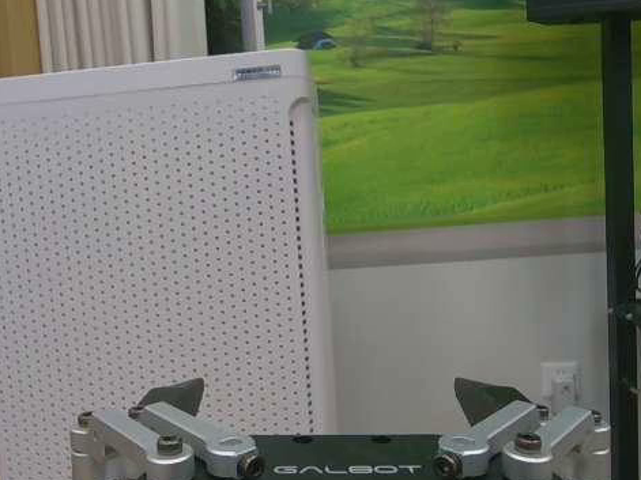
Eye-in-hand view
1. Tell me how far into the scene the white appliance near <139, 301> sits, measured from the camera.
Approximately 81.8 centimetres.
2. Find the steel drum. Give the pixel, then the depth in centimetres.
I don't see any steel drum in this image.
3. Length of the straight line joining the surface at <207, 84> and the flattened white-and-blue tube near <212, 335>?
This image doesn't seem to have a flattened white-and-blue tube in it.
4. From this vantage point, how far off is the surface at <442, 405>?
131.4 centimetres.
